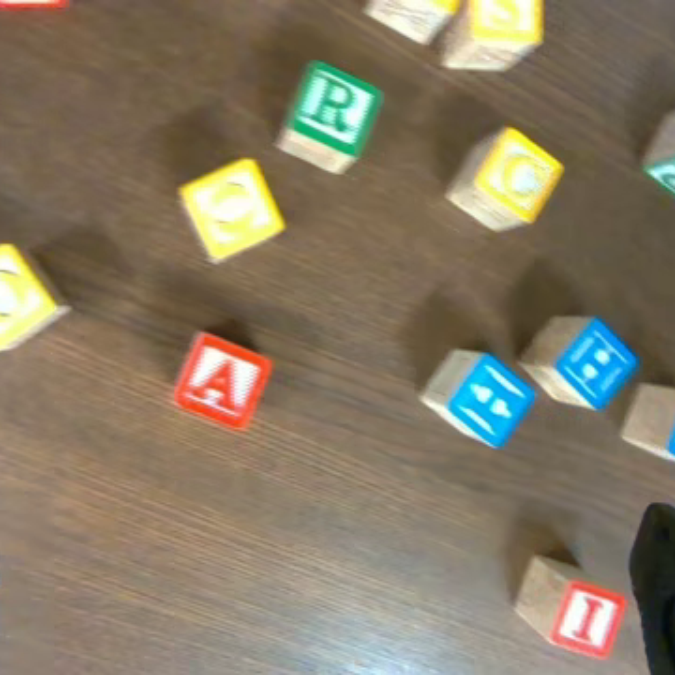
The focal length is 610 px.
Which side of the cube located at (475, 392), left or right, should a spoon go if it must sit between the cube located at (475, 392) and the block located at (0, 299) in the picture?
left
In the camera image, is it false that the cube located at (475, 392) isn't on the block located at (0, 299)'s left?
no
